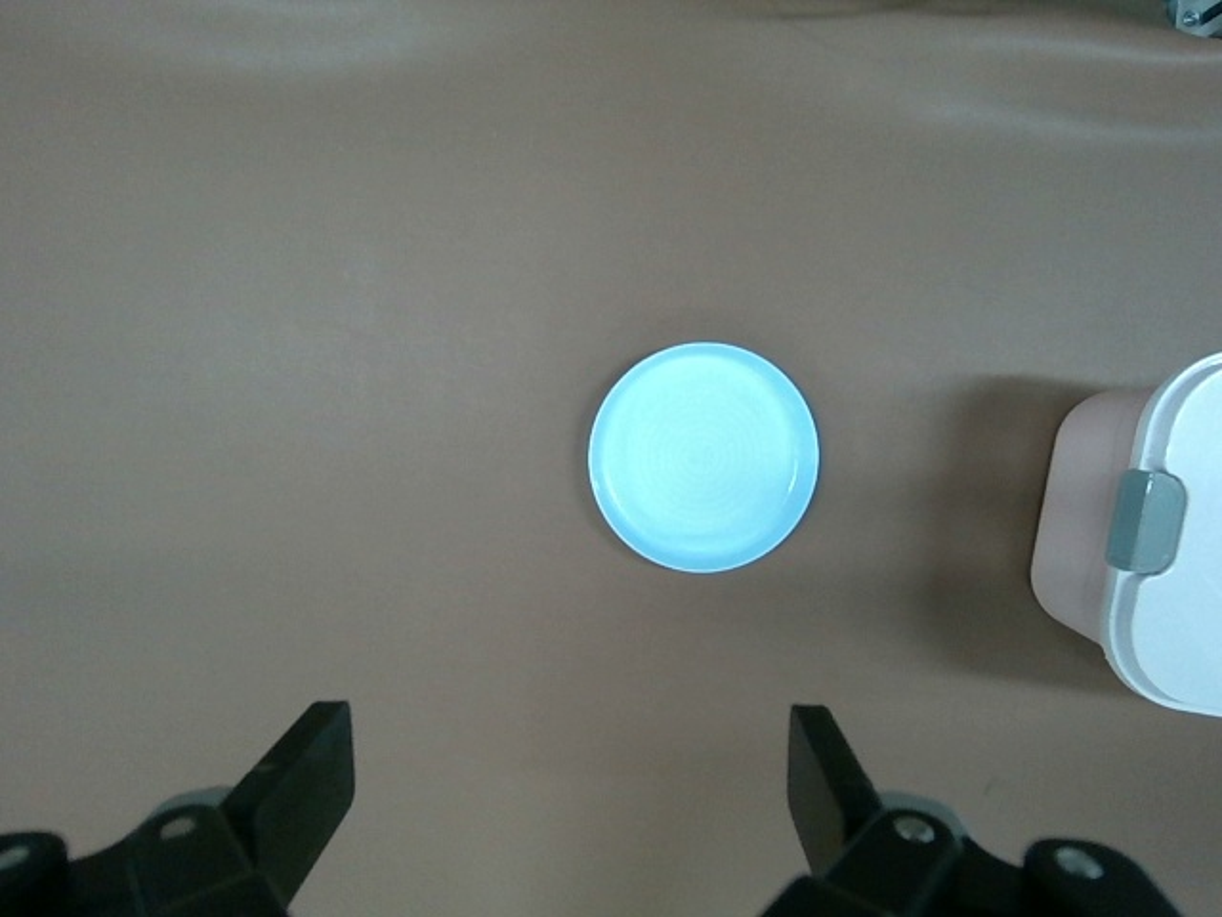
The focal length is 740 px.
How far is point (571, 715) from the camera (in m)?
0.632
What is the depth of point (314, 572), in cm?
61.9
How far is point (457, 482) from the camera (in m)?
0.615
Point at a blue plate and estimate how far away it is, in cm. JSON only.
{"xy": [707, 438], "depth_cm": 61.2}
